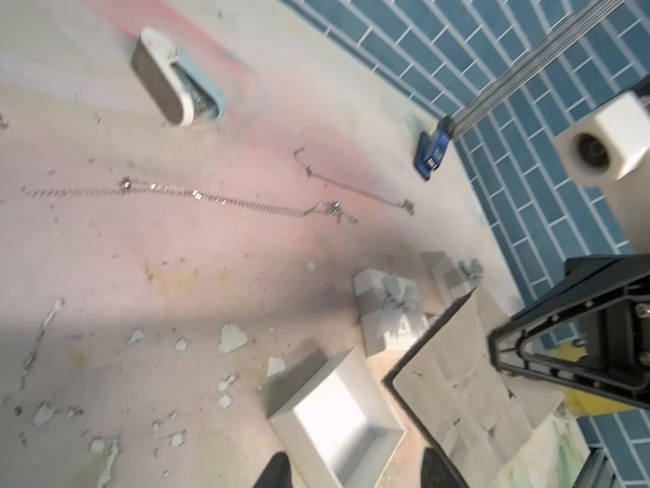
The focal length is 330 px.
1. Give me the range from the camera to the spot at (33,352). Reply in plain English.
The camera is 0.16 metres from the spot at (33,352).
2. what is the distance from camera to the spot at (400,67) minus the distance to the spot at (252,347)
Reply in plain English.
The spot at (400,67) is 0.44 metres farther back.
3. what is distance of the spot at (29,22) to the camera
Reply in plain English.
It's about 0.24 metres away.
